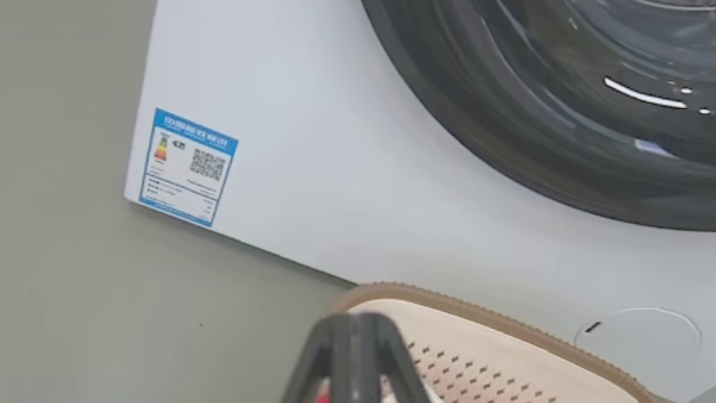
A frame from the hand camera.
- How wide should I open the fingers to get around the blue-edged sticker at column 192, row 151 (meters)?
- about 0.067 m
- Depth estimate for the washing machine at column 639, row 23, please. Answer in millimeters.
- about 449 mm
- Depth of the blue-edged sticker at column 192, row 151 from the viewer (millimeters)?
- about 581 mm
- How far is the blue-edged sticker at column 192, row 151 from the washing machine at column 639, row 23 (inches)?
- about 14.2 in
